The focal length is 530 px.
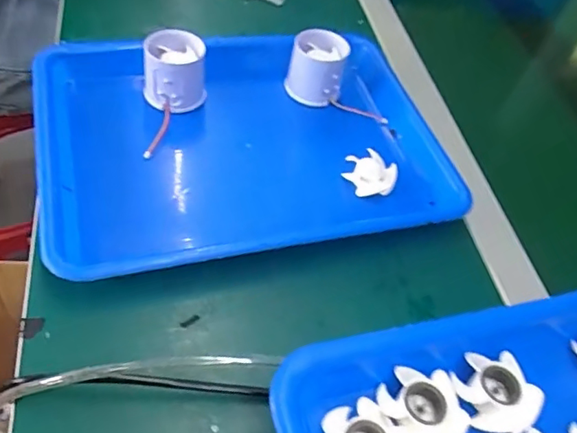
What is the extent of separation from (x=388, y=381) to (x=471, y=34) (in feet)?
2.815

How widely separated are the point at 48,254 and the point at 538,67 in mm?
977

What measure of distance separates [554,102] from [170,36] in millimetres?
866

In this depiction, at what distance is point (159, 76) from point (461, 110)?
2.642 ft

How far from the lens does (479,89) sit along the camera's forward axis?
1.068m

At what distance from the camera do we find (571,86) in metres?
1.028

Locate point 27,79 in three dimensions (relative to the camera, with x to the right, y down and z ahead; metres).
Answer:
(-0.380, -0.199, 0.772)

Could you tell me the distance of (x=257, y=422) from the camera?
0.331 m

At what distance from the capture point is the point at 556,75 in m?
1.024

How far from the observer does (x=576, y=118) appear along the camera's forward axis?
105.7 centimetres

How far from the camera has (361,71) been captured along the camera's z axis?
0.562m

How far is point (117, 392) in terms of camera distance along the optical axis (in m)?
0.333

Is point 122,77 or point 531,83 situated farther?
point 531,83

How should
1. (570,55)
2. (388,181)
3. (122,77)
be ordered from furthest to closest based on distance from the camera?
(570,55) → (122,77) → (388,181)

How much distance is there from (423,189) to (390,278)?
0.346ft

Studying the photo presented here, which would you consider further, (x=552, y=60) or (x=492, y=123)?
(x=492, y=123)

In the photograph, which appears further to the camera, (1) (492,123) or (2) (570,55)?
(1) (492,123)

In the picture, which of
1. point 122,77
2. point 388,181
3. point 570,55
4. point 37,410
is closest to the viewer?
point 37,410

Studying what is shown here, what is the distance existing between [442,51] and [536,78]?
202 mm

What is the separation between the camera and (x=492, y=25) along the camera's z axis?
96.3 centimetres

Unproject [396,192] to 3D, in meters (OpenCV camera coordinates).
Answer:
(0.095, -0.021, 0.464)

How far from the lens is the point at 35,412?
315mm

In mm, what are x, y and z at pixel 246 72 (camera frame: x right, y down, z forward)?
(-42, -147, 542)
